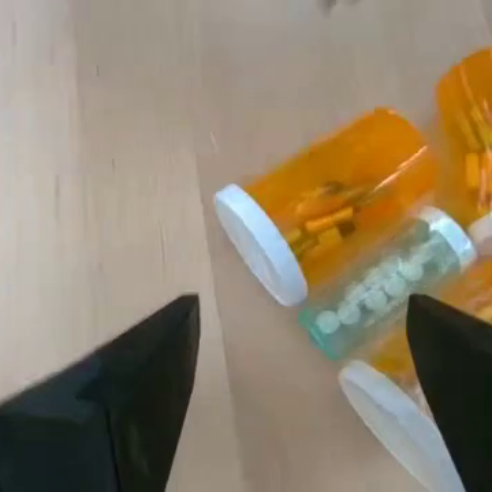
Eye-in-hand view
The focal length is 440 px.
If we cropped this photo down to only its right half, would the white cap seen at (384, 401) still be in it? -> yes
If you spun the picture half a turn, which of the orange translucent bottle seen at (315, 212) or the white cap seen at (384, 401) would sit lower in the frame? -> the orange translucent bottle
